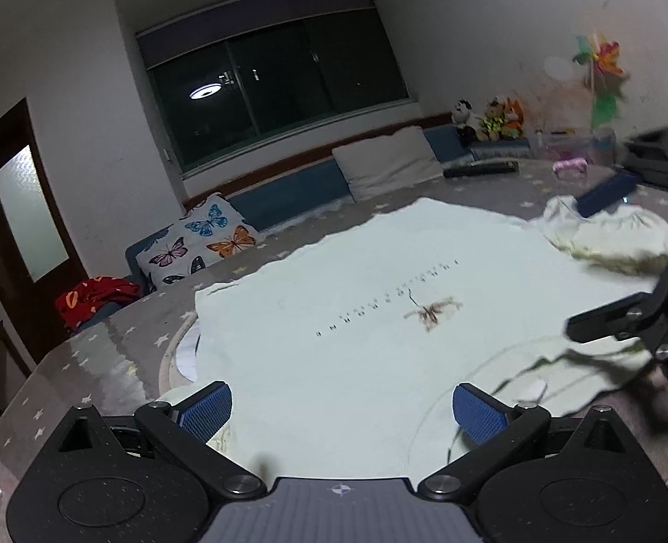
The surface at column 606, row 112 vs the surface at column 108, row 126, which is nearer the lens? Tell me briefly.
The closer one is the surface at column 606, row 112.

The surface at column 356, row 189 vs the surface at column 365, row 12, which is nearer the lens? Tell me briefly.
The closer one is the surface at column 356, row 189.

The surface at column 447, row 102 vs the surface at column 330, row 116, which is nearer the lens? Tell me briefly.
The closer one is the surface at column 447, row 102.

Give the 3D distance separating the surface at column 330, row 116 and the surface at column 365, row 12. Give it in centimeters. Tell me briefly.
Straight line: 115 cm.

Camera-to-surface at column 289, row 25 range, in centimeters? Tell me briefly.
That's 242 cm.

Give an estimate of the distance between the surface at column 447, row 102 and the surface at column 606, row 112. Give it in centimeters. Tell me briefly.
roughly 149 cm

